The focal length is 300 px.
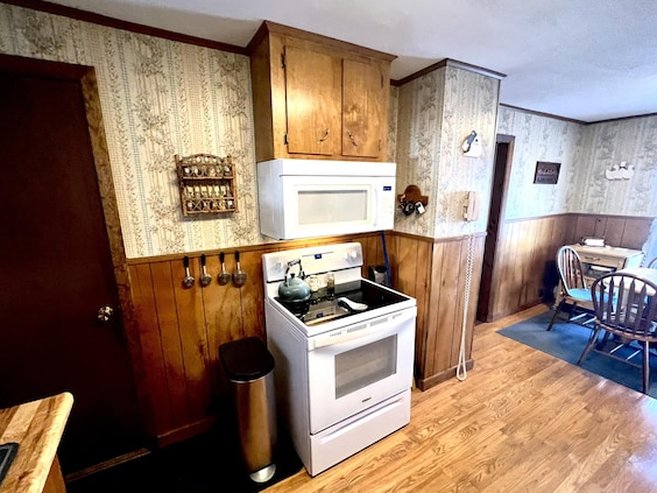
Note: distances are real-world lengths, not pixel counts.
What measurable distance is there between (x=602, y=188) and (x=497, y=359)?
2.78 metres

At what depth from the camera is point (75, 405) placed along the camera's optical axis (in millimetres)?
1601

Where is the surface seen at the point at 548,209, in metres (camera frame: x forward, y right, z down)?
(3.77, 2.71, -0.45)

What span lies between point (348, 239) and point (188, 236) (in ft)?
3.67

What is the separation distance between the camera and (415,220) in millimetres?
2306

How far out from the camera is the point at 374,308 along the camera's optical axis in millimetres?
1794

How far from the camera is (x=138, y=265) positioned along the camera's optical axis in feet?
5.35

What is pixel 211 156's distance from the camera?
173cm

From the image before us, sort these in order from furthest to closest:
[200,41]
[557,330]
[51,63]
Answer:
1. [557,330]
2. [200,41]
3. [51,63]

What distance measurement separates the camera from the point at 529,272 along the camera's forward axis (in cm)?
382

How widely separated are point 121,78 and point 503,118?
126 inches

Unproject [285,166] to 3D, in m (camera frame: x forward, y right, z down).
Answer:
(1.55, -0.21, -0.40)

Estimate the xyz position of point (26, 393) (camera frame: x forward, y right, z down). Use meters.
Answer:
(1.48, -1.49, 0.73)

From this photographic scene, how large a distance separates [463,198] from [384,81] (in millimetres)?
970

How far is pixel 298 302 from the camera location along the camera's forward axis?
1799 millimetres

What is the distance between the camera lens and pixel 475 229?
237 centimetres

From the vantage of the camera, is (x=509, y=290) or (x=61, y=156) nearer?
(x=61, y=156)

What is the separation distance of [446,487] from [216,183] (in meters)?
2.08

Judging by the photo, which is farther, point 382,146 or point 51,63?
point 382,146

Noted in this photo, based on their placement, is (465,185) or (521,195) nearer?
(465,185)

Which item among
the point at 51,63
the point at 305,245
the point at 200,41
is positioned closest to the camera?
the point at 51,63

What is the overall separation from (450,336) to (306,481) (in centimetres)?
148

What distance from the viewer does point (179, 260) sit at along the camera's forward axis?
5.69ft
